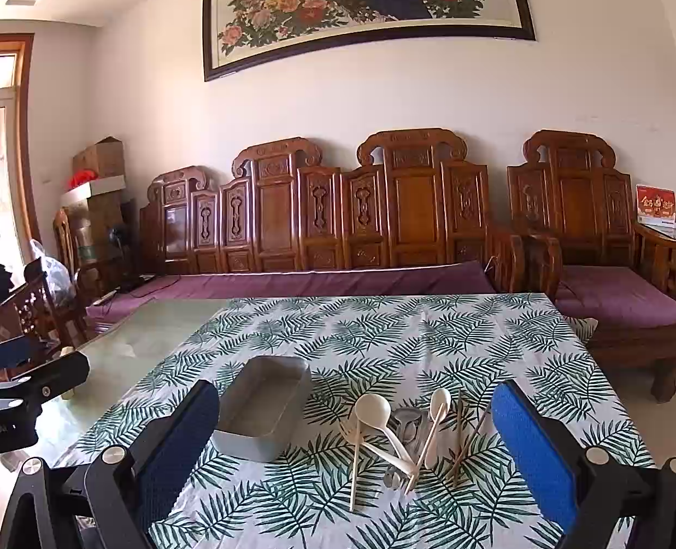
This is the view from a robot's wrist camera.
How far is pixel (227, 239) from me, looking through this camera? A rough figure will do. Spell it out. one hundred eighty centimetres
How far is pixel (223, 302) from me, looking through this camera? A rough figure will do. Spell it out. one hundred five centimetres
How far is pixel (532, 516) from me, looking through this camera? A rough figure will do. Spell it out. twenty-seven centimetres
How far is pixel (446, 43) from me, looking through this camera? A rough figure will do. Spell it out. one hundred thirty centimetres
How far is pixel (539, 468) from me, looking through this camera? A rough figure will do. Spell it out. seven centimetres
How far is pixel (427, 92) from me, looking through this camera? A rough figure will do. Spell it out. one hundred forty-one centimetres
